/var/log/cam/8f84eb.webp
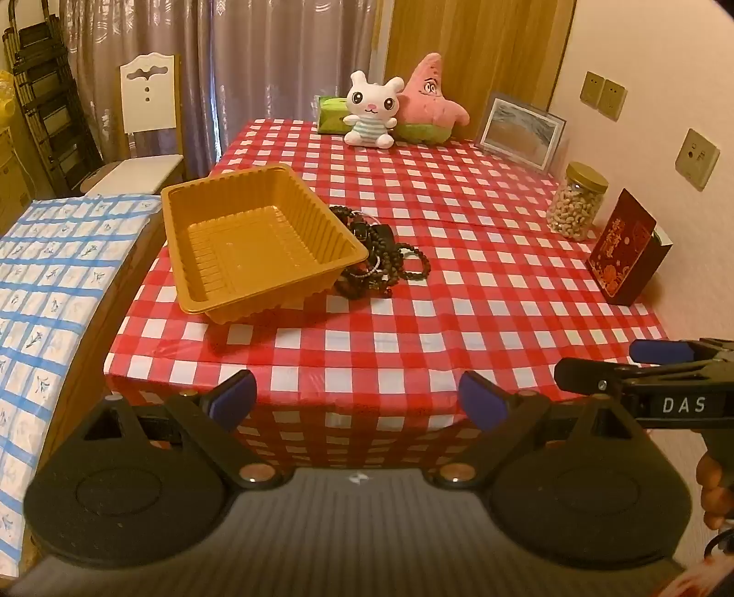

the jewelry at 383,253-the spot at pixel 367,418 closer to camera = The spot at pixel 367,418
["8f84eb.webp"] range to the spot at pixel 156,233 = 0.96 m
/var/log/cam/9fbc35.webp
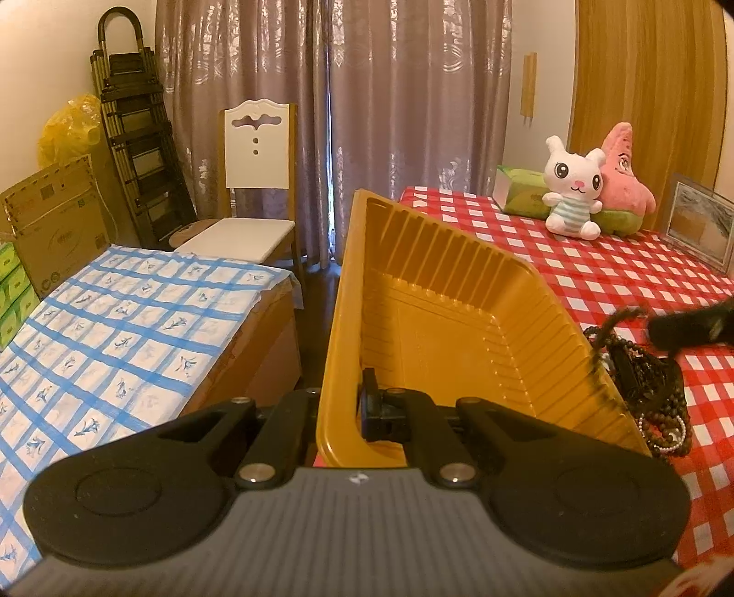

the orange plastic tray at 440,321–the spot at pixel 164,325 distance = 0.69 m
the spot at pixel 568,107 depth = 0.57 m
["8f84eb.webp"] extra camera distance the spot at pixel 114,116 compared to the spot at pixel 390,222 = 0.90 m
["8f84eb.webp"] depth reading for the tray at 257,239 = 0.47 m
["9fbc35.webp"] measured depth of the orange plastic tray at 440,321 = 0.29 m
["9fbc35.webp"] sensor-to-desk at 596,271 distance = 0.44 m
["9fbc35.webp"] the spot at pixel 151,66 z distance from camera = 1.40 m
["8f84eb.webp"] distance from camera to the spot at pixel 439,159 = 0.75 m
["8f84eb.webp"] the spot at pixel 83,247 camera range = 0.80 m
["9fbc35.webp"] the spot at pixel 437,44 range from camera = 1.17 m
